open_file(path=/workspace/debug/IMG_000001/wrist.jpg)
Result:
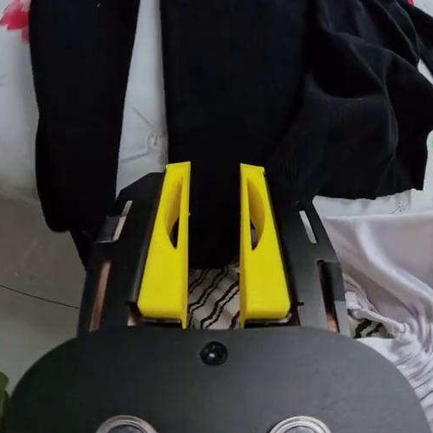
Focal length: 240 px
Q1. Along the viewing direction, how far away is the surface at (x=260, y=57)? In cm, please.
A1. Roughly 16.8 cm from the viewpoint.

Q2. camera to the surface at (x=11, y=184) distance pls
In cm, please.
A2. Roughly 14.3 cm from the viewpoint.

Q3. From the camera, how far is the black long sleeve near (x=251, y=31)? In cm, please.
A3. Roughly 16.1 cm.

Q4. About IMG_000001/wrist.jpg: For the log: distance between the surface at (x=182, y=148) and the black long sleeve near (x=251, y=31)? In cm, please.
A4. It's about 11.8 cm.

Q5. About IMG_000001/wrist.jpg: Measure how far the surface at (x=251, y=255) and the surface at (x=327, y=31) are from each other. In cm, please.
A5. Straight line: 23.7 cm.

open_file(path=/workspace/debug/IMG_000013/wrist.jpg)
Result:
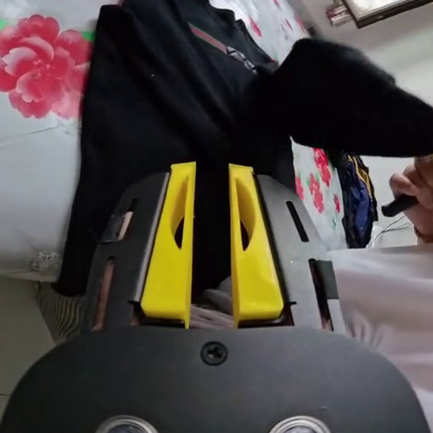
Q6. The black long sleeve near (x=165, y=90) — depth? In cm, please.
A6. Somewhere near 23.7 cm.

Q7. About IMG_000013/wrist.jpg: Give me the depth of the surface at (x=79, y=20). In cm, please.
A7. I'd say 17.0 cm.

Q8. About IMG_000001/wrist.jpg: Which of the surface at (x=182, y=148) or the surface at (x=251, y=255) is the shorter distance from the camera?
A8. Should be the surface at (x=251, y=255).

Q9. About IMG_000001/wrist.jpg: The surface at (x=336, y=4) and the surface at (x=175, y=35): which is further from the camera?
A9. The surface at (x=336, y=4) is more distant.

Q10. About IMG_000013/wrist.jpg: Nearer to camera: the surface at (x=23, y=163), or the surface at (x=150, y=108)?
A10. The surface at (x=23, y=163) sits closer.

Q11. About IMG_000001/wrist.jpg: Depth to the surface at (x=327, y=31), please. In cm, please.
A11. The surface at (x=327, y=31) sits about 17.6 cm away.

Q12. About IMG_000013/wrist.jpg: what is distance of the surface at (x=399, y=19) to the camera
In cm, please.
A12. Around 109.5 cm.

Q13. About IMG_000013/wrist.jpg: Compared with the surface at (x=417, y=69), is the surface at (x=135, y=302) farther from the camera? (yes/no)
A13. no

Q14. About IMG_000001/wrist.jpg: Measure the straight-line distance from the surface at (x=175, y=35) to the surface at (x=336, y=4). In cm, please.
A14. I get 21.3 cm.

